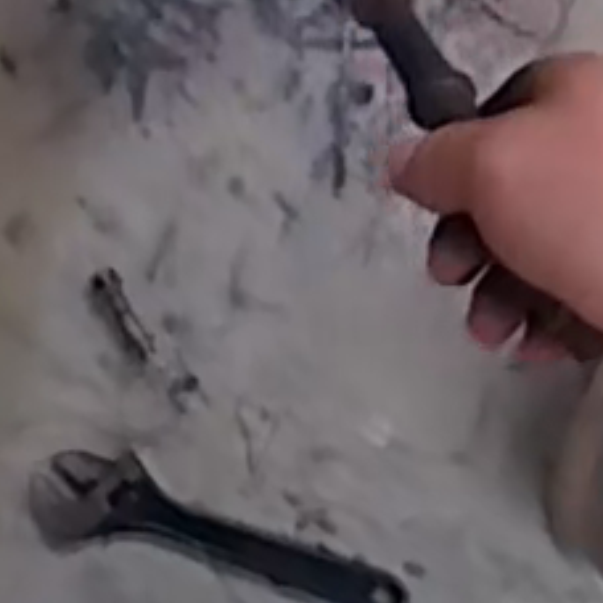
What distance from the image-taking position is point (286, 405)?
81.4 centimetres

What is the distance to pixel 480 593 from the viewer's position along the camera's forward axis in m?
0.829

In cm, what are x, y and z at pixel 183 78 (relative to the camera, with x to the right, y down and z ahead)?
(-5.9, -11.2, 79.2)

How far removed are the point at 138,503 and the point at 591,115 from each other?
0.472 m

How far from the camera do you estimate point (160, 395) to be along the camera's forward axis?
0.806 meters

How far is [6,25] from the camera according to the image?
78.3 centimetres

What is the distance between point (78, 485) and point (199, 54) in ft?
0.737

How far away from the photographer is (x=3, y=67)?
30.93 inches

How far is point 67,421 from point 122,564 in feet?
0.261

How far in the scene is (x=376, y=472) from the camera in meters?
0.820

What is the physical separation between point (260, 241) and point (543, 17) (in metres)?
0.185

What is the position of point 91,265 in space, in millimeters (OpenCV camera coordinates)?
(-105, -18, 791)

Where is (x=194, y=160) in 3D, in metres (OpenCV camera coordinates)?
(-0.054, -0.071, 0.796)

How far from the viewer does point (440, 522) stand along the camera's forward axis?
0.825m

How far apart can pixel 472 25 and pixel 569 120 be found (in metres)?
0.433

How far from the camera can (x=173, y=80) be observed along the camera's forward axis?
0.793 meters

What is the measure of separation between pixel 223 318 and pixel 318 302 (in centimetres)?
4.9

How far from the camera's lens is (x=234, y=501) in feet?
2.678
